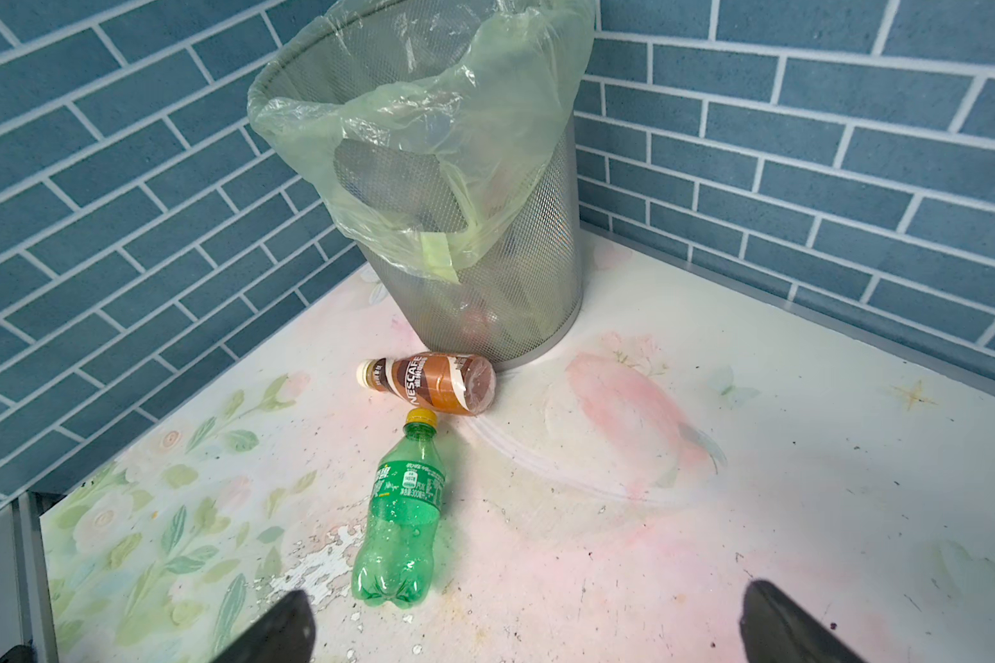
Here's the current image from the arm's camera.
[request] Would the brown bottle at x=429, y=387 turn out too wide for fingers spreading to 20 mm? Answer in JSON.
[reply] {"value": true}
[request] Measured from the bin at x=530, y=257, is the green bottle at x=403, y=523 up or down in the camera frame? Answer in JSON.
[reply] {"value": "down"}
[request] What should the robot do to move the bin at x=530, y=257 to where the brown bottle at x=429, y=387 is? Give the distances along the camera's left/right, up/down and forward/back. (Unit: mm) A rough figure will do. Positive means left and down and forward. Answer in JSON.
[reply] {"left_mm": 100, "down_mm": 114, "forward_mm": 37}
